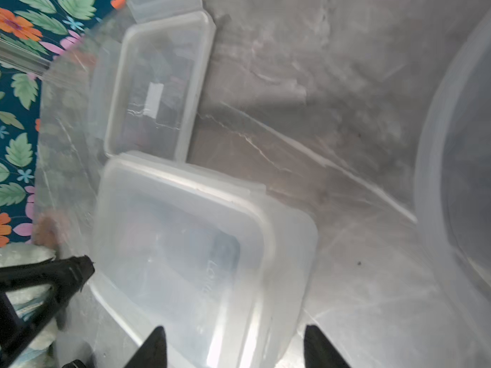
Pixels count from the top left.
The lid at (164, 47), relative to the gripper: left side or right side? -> left
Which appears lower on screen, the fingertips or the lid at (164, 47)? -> the fingertips
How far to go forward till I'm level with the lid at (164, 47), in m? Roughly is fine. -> 0.28 m
